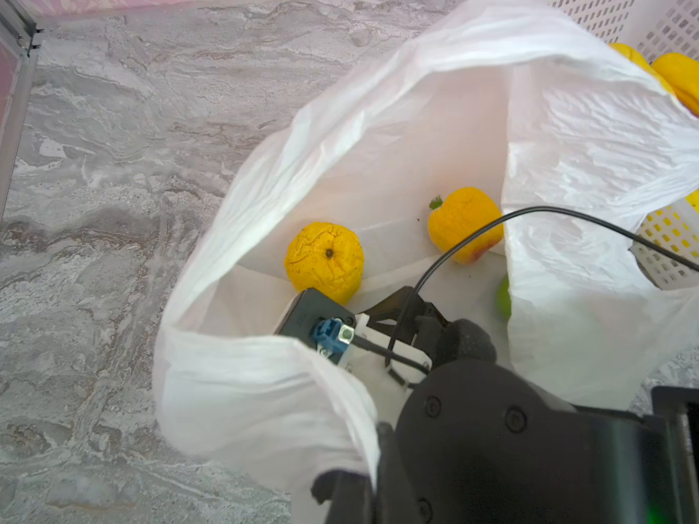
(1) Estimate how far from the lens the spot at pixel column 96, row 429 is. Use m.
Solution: 0.315
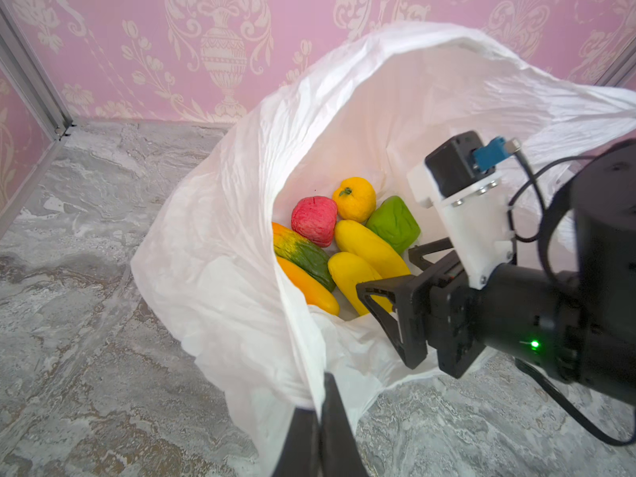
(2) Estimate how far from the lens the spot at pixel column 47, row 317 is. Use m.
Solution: 0.303
